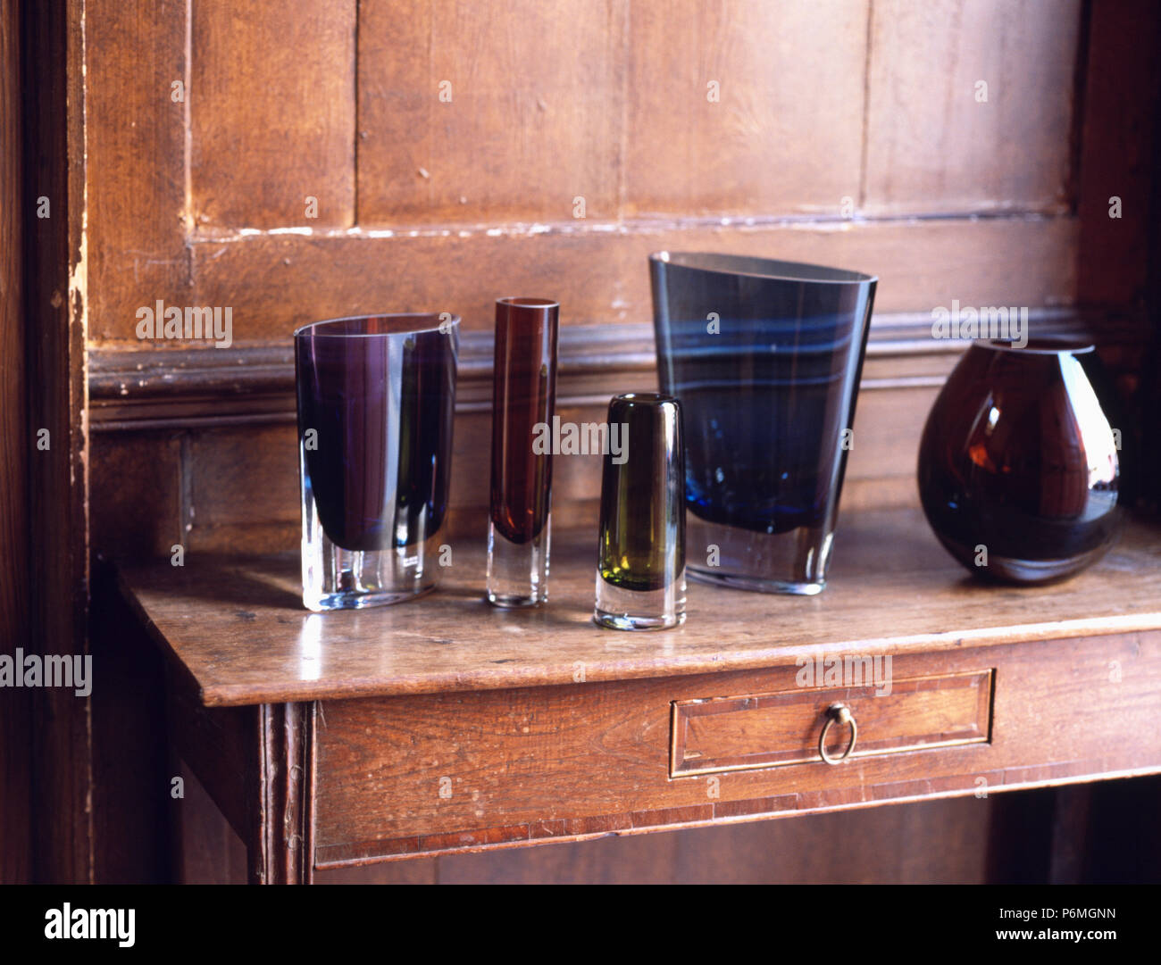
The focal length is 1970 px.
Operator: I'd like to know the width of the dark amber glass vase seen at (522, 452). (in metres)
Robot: about 0.04 m
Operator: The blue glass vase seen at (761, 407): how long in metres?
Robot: about 0.24 m
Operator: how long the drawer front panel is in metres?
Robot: about 0.22 m
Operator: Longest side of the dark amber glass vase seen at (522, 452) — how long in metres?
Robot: about 0.22 m
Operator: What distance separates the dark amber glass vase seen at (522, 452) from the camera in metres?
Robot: about 1.41 m
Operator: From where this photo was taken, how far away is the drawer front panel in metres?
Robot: about 1.37 m
